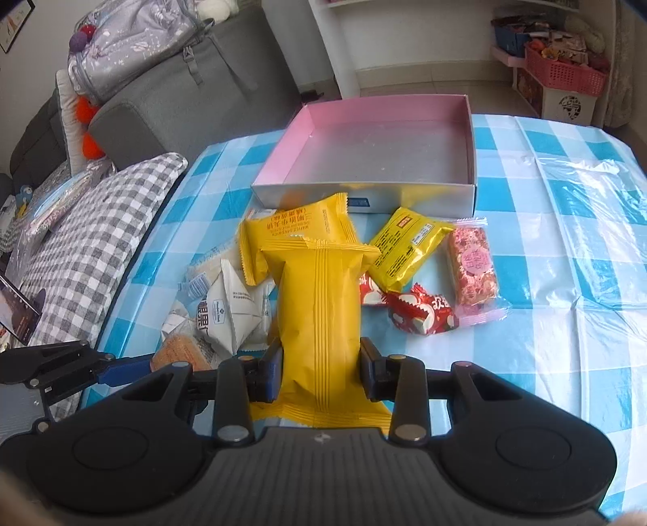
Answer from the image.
Prompt: Say how far the checked cushion at [93, 231] is from the pink bar at [472, 266]. Use m.
Response: 0.518

Prompt: Give the 3D distance separating the long yellow snack bag at [319, 316] and the blue-and-white checked cloth at [566, 283]. Use m.
Response: 0.235

Prompt: Which object has the greater depth, the checked cushion at [93, 231] or the pink bar at [472, 266]?
Response: checked cushion

Prompt: Please estimate how far the open pink-lined box at [364, 194] lies from the surface at [231, 146]. Use m.
Response: 0.320

Prompt: Is it the long yellow snack bag at [319, 316] or the open pink-lined box at [364, 194] that's farther from the camera?
Response: open pink-lined box

Prompt: What's nearer the camera in this picture, the surface at [246, 344] or the surface at [386, 144]?
Response: surface at [246, 344]

Prompt: Camera-to-blue-and-white checked cloth at [566, 283] range (m)?
Response: 0.204

Prompt: From this vantage point, how far off is the surface at [231, 146] (m)?
Response: 0.490

